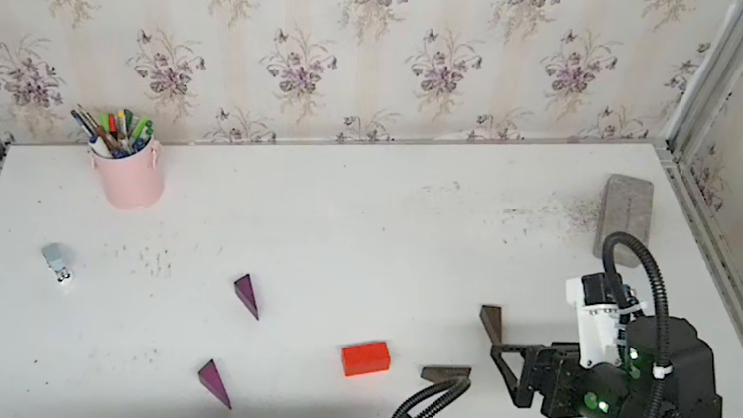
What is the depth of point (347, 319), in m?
1.01
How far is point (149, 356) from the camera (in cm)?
97.0
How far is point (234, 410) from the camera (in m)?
0.92
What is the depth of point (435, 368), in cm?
94.0
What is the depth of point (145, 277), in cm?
105.5
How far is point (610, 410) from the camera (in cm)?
66.4
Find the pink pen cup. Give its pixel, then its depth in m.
(130, 181), 1.082 m
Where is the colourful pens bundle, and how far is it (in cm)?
(121, 133), 108.2 cm
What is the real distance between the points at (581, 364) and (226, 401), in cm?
43.9
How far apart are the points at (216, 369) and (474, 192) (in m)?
0.50
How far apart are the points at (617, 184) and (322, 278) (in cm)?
49.5
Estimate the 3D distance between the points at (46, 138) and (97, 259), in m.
0.30
